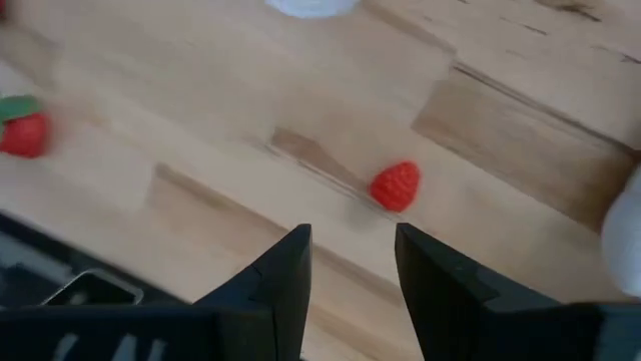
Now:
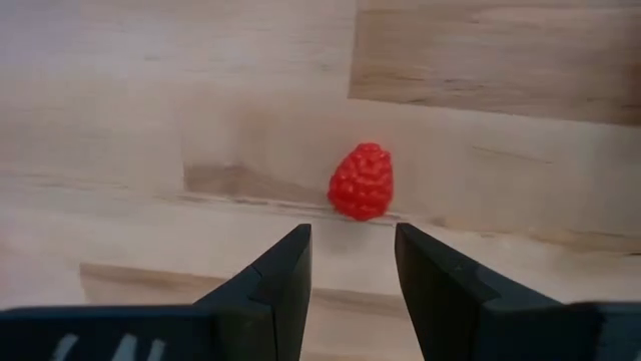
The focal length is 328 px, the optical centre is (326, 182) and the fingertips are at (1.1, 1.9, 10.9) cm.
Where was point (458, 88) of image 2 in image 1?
[479, 152]
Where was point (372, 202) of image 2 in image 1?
[400, 200]
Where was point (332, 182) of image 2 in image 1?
[377, 177]
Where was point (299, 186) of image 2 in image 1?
[346, 170]
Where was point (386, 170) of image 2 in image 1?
[415, 184]
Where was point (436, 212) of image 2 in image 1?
[433, 223]
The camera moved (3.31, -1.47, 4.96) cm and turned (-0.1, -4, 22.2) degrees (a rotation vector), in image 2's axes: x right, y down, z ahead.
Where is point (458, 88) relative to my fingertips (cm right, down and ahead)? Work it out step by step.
Match in image 1: (479, 152)
Lens distortion: small
Without the rotation = (479, 152) rotated by (0.1, 4, -22.2) degrees = (483, 88)
Shift in x = 483 - 458 = 25 px
Pixels from centre = 483 - 326 = 157 px
Depth = (focal length * move right - pixels from centre * move ahead) / shift = (328 * 3.31 - 157 * 4.96) / 25 = (1085.68 - 778.72) / 25 = 306.96 / 25 = 12.3 cm
Right of the camera = (x - centre x) * depth / focal length = (458 - 326) * 12.3 / 328 = 5.0 cm
Down from the camera = (y - centre y) * depth / focal length = (88 - 182) * 12.3 / 328 = -3.5 cm
From the fingertips = (right, down, depth) - fingertips = (5.0, -3.5, 12.3) - (1.1, 1.9, 10.9) = (3.9, -5.4, 1.4) cm
Between the fingers? no
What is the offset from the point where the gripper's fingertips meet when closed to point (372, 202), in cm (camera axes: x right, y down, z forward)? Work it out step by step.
Match in image 1: (400, 200)
Lens distortion: small
Without the rotation = (400, 200) rotated by (0.1, 4, -22.2) degrees = (425, 165)
Shift in x = 425 - 372 = 53 px
Pixels from centre = 425 - 326 = 99 px
Depth = (focal length * move right - pixels from centre * move ahead) / shift = (328 * 3.31 - 99 * 4.96) / 53 = (1085.68 - 491.04) / 53 = 594.64 / 53 = 11.2 cm
Right of the camera = (x - centre x) * depth / focal length = (372 - 326) * 11.2 / 328 = 1.6 cm
Down from the camera = (y - centre y) * depth / focal length = (202 - 182) * 11.2 / 328 = 0.7 cm
From the fingertips = (right, down, depth) - fingertips = (1.6, 0.7, 11.2) - (1.1, 1.9, 10.9) = (0.5, -1.2, 0.3) cm
Between the fingers? maybe
